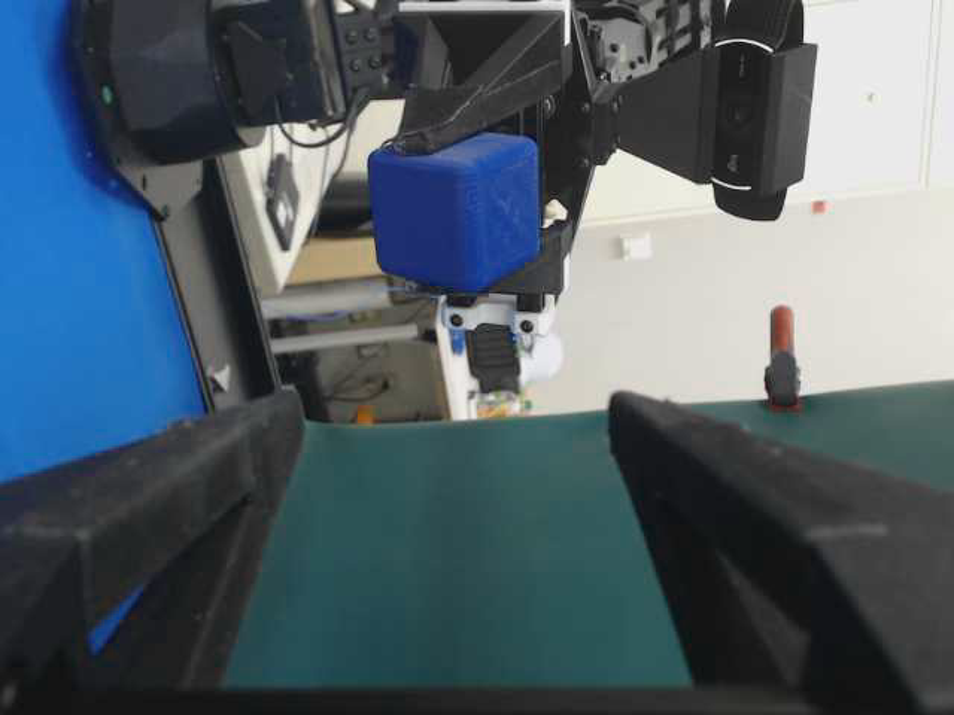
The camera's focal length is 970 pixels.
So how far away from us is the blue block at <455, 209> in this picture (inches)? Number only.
11.1
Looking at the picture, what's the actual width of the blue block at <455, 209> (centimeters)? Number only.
5.3
